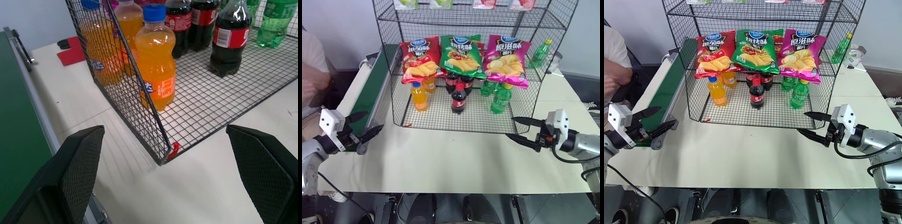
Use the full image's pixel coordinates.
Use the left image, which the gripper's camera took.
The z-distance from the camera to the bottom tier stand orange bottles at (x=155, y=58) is 252 millimetres.
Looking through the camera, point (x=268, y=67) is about 385 millimetres away.
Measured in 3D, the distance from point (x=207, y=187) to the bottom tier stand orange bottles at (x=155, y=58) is 180 millimetres.
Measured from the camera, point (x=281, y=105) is 305 millimetres away.
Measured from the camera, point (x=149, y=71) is 266 millimetres away.
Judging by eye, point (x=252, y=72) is 379 millimetres from the camera.
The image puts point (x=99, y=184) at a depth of 235 millimetres.
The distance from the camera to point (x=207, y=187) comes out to 220 millimetres.
